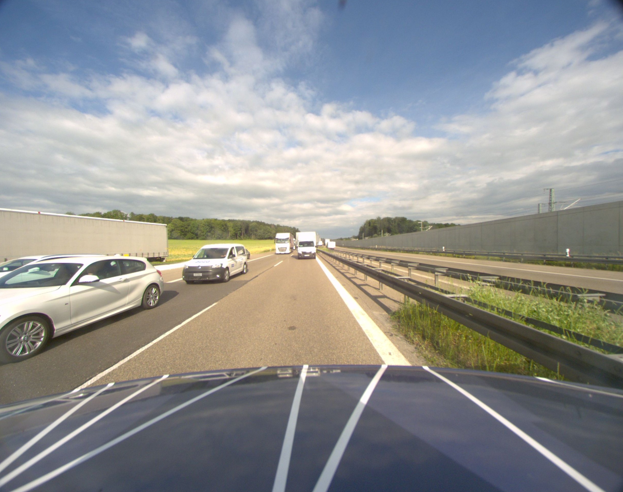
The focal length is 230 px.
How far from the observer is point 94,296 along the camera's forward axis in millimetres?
4317

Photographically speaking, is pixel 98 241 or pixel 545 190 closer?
pixel 98 241

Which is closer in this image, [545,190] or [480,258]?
[480,258]

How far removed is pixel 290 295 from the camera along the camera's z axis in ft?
25.4

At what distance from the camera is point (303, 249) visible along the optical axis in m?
25.3

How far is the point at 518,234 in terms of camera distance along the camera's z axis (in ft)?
92.3

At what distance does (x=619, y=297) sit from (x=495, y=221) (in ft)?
94.0

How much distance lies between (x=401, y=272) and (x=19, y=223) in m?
22.0

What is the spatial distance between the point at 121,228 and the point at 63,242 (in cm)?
382

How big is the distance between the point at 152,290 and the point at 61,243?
1463 cm

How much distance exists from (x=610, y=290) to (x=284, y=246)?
122 feet

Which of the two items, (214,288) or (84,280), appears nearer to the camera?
(84,280)

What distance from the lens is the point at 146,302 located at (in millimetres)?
5747

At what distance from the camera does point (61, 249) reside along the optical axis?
14572 millimetres

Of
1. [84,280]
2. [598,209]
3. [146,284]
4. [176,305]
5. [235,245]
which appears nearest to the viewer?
[84,280]

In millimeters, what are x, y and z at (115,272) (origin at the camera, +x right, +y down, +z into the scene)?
(-4283, 582, 4950)

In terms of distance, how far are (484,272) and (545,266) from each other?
9.95 metres

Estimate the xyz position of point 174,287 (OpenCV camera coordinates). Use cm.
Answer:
(-591, 181, 986)

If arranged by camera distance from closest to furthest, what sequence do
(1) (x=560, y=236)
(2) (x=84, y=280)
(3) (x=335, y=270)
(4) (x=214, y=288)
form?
1. (2) (x=84, y=280)
2. (4) (x=214, y=288)
3. (3) (x=335, y=270)
4. (1) (x=560, y=236)

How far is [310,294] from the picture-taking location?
310 inches

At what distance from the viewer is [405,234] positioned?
189 ft

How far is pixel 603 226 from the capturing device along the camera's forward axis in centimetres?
2028

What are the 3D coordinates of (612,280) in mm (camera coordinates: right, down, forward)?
(13548, 1578, 10809)
